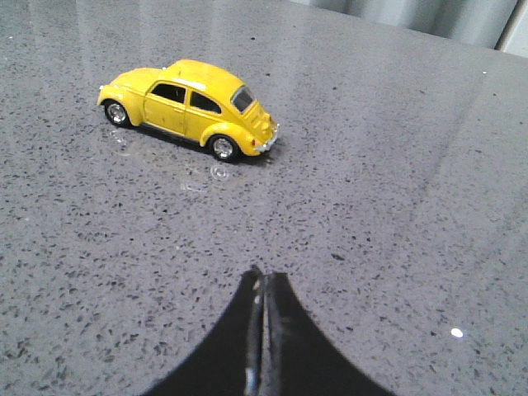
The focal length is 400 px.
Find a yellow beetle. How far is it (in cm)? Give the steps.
Position in the image: (191, 99)
Endpoints: (115, 78), (277, 133)
Size in the image = √((277 − 115)² + (133 − 78)²) = 171 px
Physical size ≈ 10.2 cm
Distance = focal length × physical size / size in the image = 400 × 10.2 / 171 = 23.9 cm
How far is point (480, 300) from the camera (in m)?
0.186
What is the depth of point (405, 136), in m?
0.305
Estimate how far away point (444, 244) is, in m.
0.212
